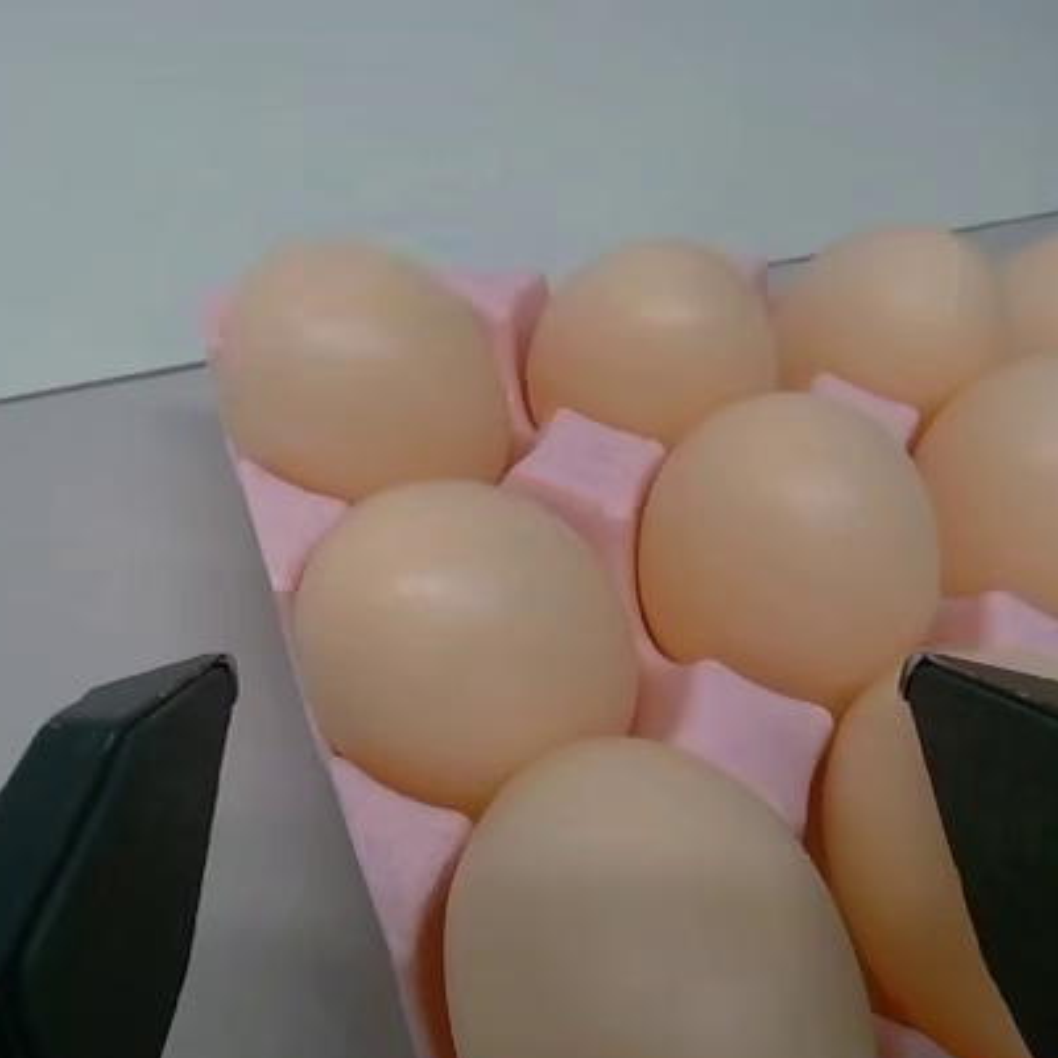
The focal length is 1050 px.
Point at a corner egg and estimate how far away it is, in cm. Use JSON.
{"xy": [655, 990], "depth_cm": 8.4}
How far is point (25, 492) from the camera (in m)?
0.16
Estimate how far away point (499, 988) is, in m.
0.09
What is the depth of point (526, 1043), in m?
0.09
